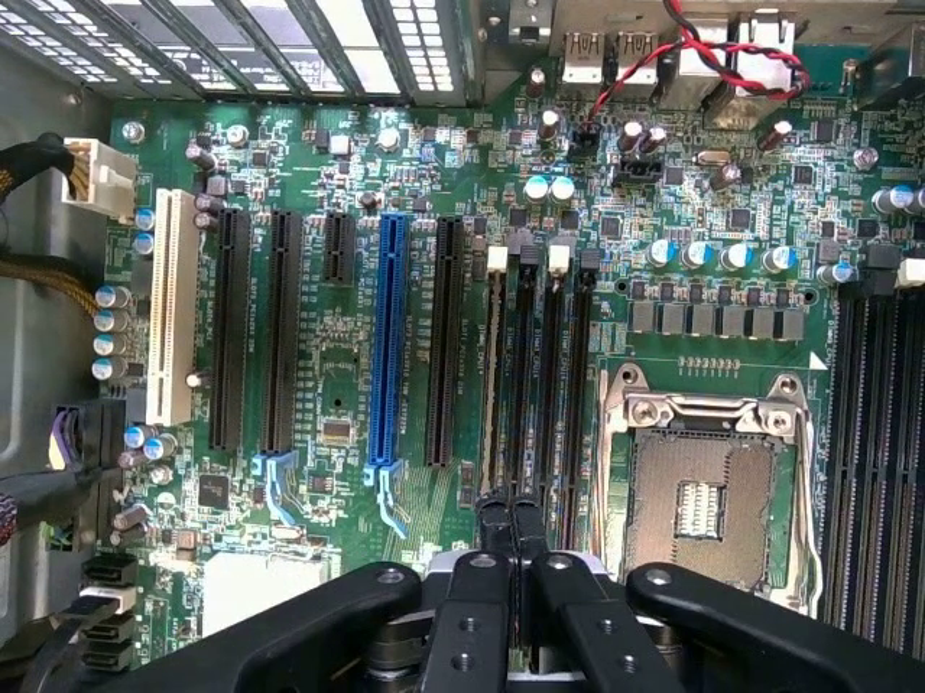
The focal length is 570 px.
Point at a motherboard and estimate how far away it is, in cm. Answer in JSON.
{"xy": [396, 316], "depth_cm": 20.4}
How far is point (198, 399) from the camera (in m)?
0.217
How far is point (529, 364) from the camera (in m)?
0.205
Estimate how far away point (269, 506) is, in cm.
20.0
